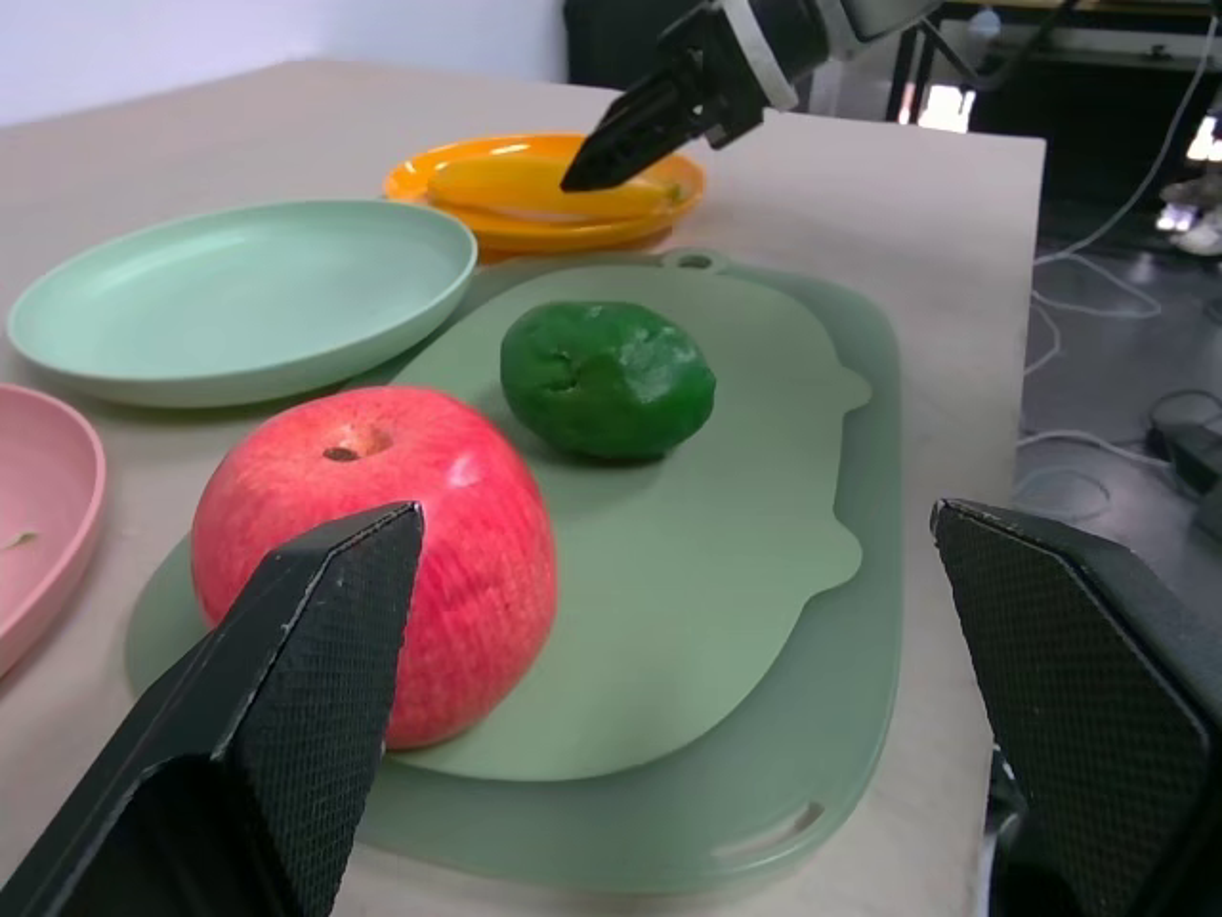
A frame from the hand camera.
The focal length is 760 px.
- If the image were flipped horizontally, which would be further left, the apple near (358, 449) or the green fruit near (608, 381)? Answer in JSON.
- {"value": "the green fruit"}
- If the robot finishes with the green fruit near (608, 381) and moves on to the apple near (358, 449), is its sideways motion in the image to the left or right? Answer in JSON.
- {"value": "left"}
